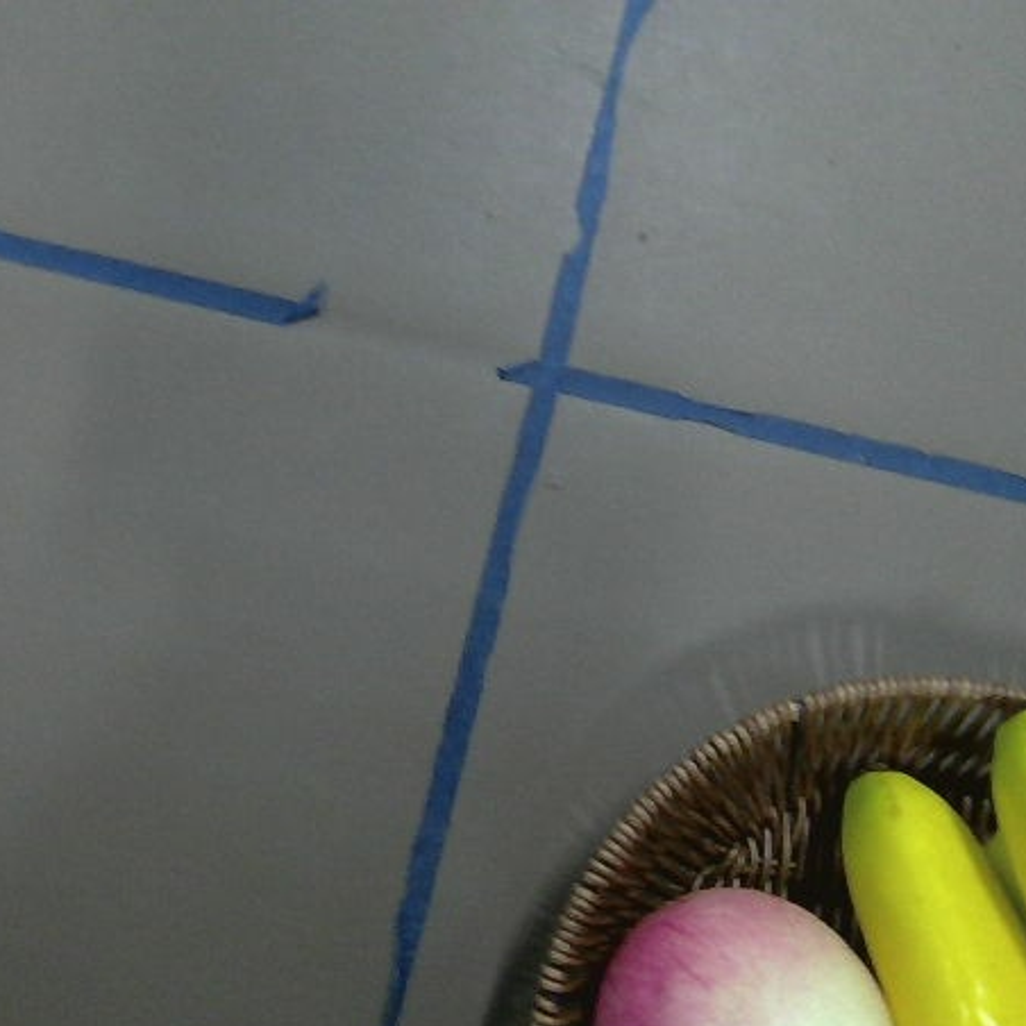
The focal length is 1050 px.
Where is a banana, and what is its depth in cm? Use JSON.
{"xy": [981, 1022], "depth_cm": 26.5}
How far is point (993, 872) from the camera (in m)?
0.291
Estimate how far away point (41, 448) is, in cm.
36.5
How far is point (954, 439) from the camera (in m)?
0.366
